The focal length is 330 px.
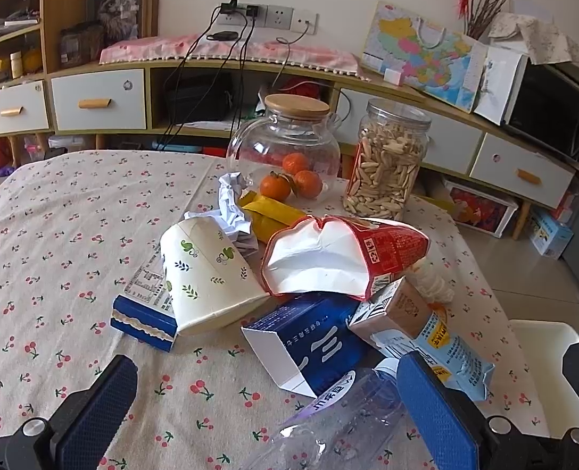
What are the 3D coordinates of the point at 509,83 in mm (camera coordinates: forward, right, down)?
(760, 676, -482)

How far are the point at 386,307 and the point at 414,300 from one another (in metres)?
0.021

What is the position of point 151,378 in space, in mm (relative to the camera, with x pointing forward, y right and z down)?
(216, -104, 108)

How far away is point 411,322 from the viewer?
194 mm

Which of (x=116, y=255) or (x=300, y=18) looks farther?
(x=300, y=18)

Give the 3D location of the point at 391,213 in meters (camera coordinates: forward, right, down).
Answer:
(0.425, 0.137, -0.030)

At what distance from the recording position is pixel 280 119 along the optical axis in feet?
1.281

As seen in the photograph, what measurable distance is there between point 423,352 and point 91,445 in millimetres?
193

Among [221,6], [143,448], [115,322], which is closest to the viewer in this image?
[143,448]

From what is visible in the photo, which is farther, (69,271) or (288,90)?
(288,90)

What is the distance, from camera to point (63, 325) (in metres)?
0.232

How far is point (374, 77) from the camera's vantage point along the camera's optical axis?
90.5 cm

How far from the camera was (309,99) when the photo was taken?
42.2 centimetres

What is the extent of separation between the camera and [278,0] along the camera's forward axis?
929mm

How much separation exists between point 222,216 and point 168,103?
77.8 cm

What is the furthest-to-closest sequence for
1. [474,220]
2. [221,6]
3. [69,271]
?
[474,220] > [221,6] > [69,271]

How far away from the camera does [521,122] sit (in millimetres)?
795

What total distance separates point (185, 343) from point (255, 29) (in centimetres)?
110.8

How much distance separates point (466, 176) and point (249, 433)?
1059mm

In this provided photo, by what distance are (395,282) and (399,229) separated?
0.059m

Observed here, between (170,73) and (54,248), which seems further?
(170,73)

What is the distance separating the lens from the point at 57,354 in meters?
0.208

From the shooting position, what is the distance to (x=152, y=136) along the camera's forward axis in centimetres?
97.3
